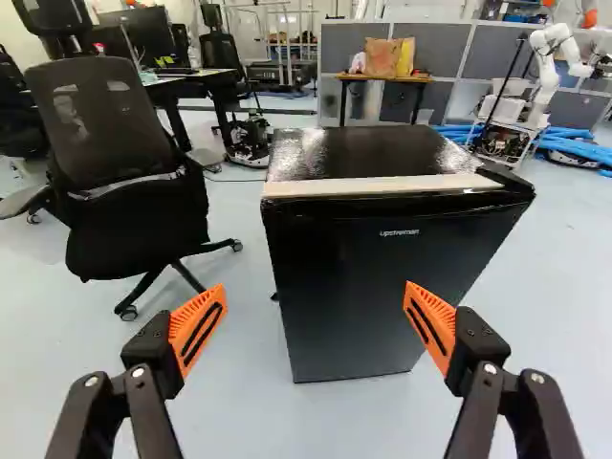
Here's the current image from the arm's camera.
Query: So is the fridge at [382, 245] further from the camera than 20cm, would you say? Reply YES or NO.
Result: YES.
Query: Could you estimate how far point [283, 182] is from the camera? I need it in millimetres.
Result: Point [283, 182] has a depth from the camera of 404mm.
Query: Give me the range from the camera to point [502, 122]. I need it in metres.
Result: Point [502, 122] sits 2.229m from the camera.
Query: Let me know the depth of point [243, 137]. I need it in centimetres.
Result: From where the picture was taken, point [243, 137] is about 252.3cm away.
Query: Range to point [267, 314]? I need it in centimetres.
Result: The distance from the camera to point [267, 314] is 109.4cm.
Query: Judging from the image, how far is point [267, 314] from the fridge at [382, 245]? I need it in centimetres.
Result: The segment joining point [267, 314] and the fridge at [382, 245] has a length of 84.4cm.
